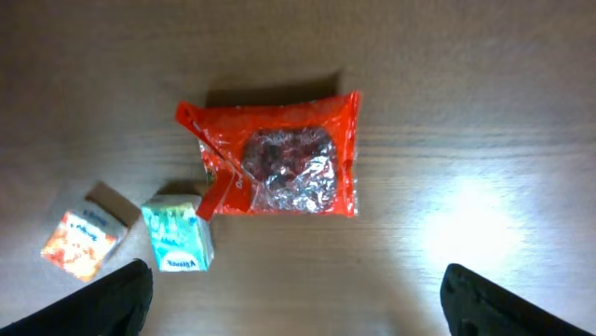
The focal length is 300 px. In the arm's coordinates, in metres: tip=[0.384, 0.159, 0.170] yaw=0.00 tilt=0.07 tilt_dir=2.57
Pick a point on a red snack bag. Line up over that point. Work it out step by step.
Red snack bag: pixel (277, 149)
Spot straight below the gripper: (308, 140)
Gap right in the image ~ -0.023 m
Gap up in the image ~ -0.007 m
Image right, in the arm's axes = (cos(yaw), sin(yaw)) = (cos(0.00), sin(0.00)) = (1.000, 0.000)
Image up, in the arm's axes = (-sin(yaw), cos(yaw)) = (0.000, 1.000)
Move = gap right * image right + gap up * image up = -0.023 * (1.000, 0.000) + (-0.007) * (0.000, 1.000) = (-0.023, -0.007) m
New position = tip + move = (0.384, 0.159) + (-0.023, -0.007) = (0.361, 0.152) m
Length of the move = sqrt((-0.023)**2 + (-0.007)**2) = 0.024 m
Already lined up (within 0.02 m)? 0.024 >= 0.02, so no
